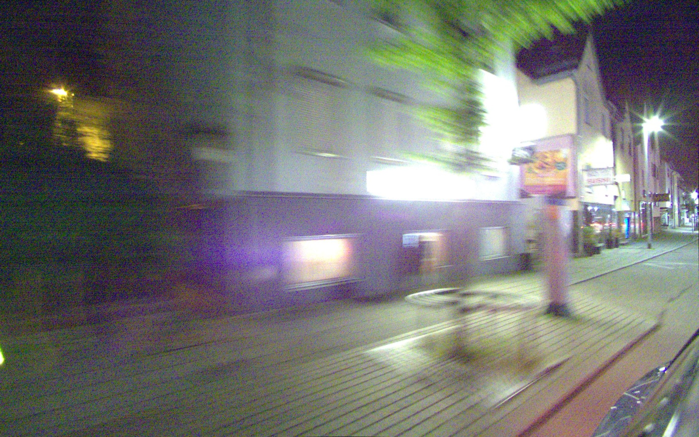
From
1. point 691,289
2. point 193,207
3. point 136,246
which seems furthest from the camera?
point 691,289

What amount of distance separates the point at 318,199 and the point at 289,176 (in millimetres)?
608

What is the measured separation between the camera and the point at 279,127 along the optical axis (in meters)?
6.04

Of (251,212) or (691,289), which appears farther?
(691,289)

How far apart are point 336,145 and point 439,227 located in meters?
3.22

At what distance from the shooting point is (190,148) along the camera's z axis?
713 cm

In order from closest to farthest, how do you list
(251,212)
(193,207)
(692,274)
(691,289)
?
(251,212)
(193,207)
(691,289)
(692,274)

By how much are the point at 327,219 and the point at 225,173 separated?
1878mm

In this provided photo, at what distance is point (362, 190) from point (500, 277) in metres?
4.45

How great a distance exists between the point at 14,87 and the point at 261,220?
365 cm

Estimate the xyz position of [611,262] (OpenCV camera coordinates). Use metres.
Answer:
(8.97, 1.54, 12.16)

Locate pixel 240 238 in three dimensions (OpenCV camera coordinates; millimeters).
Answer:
(-1575, 352, 5441)

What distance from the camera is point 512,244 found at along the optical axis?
10483 mm

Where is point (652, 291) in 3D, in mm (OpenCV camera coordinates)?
(6394, 1543, 7516)

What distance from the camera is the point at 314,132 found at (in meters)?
6.46

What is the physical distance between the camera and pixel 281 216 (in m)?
5.81

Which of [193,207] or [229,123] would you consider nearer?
[229,123]

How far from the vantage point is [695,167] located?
111 ft

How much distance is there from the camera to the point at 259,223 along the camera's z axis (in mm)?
5569

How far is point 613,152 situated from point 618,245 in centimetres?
509

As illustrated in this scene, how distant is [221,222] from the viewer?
5.36 m

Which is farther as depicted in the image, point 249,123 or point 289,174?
point 289,174

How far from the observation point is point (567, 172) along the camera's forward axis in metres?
15.2
